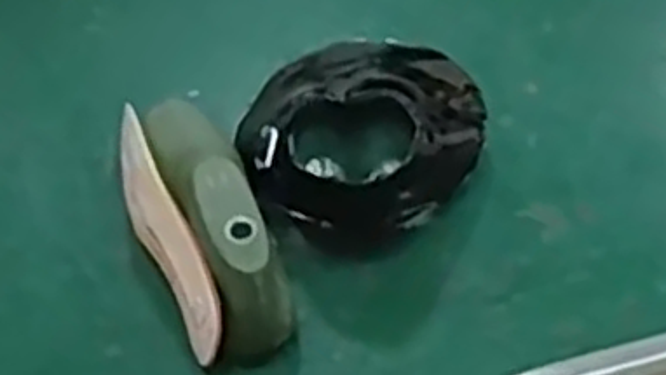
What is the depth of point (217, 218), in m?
0.57
